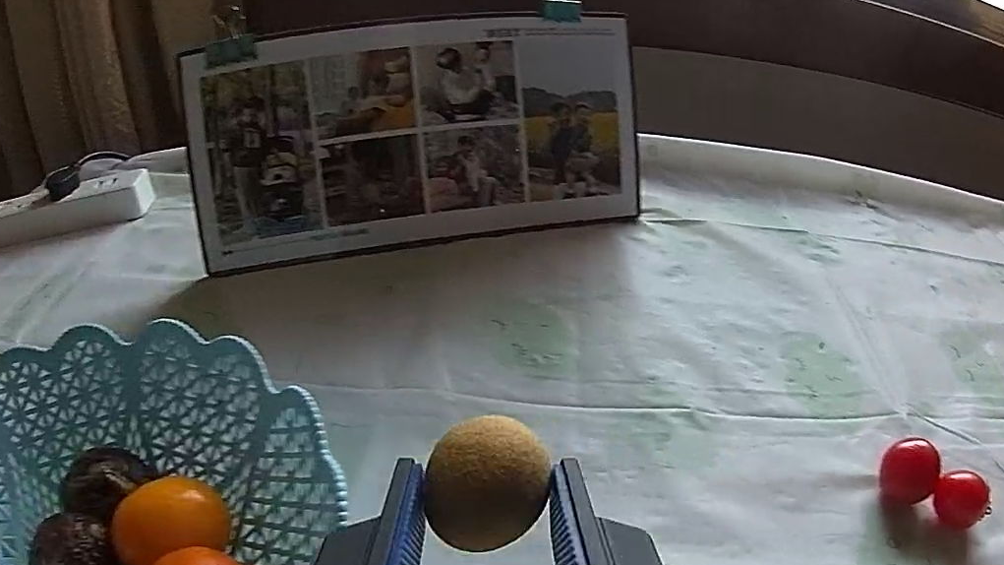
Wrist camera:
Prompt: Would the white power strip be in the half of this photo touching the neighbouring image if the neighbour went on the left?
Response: Yes.

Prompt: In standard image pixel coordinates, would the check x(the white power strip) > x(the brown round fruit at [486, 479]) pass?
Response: No.

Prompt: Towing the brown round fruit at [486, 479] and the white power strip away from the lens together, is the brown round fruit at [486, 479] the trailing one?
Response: Yes.

